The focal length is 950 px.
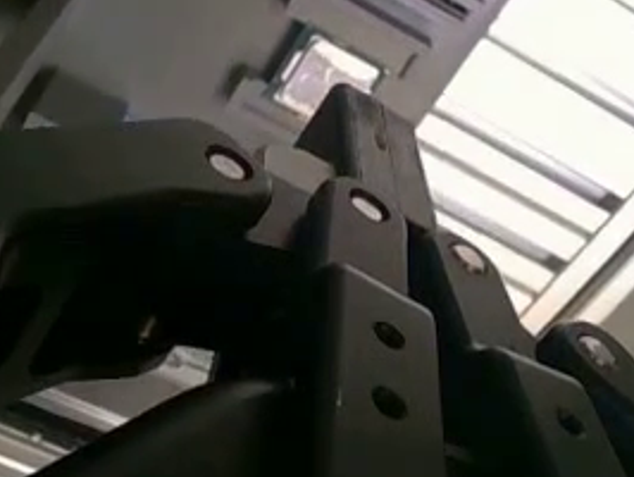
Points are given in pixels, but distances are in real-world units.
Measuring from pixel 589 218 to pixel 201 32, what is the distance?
190 mm

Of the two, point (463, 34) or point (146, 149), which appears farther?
point (463, 34)

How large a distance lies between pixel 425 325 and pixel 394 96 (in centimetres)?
28.4

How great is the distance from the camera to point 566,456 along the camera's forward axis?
0.09 metres

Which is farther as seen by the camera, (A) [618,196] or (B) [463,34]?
(A) [618,196]

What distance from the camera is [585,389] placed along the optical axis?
4.33 inches

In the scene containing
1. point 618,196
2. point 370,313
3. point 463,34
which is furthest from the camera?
point 618,196

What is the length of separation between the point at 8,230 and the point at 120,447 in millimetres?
23

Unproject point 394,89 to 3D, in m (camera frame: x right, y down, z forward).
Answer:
(0.031, -0.059, 0.370)

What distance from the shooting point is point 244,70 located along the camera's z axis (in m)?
0.37

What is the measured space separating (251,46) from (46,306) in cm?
28.1

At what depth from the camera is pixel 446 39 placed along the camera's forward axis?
0.36m

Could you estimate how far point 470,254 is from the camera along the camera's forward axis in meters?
0.13

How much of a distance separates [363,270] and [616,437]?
0.03 metres

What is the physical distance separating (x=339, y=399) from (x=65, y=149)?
0.134 feet

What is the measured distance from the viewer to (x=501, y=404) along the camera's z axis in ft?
0.31

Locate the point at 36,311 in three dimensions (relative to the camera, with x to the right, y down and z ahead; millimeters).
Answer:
(-28, 7, 95)

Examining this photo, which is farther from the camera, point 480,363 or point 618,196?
point 618,196

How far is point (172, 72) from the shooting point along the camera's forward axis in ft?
1.22

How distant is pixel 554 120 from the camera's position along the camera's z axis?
1.281 feet

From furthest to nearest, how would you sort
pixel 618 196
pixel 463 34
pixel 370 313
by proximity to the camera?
pixel 618 196
pixel 463 34
pixel 370 313

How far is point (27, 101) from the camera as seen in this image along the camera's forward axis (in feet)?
1.17

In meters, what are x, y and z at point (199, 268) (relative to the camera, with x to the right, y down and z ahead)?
(-0.014, 0.003, 0.110)
